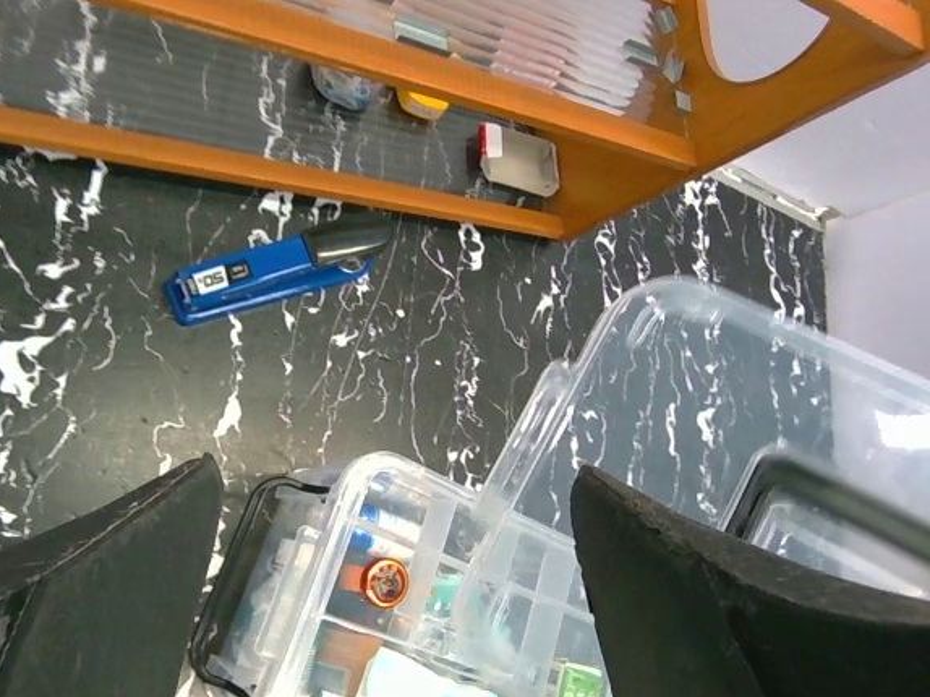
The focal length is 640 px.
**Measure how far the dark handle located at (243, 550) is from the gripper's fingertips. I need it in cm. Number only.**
28.9

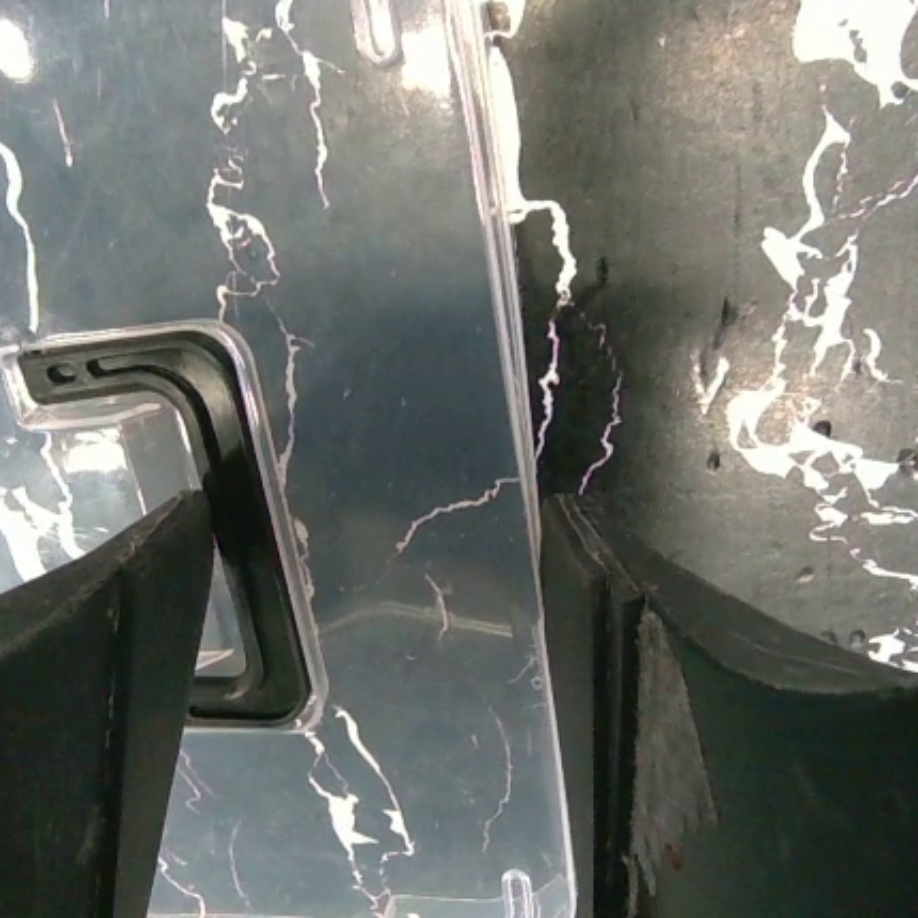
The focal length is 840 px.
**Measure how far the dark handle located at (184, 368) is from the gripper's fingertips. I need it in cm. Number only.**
4.7

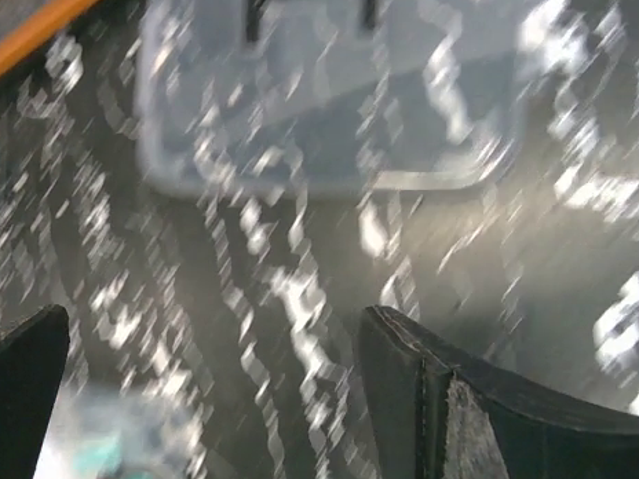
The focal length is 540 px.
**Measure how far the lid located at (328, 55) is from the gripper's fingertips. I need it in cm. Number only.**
21.9

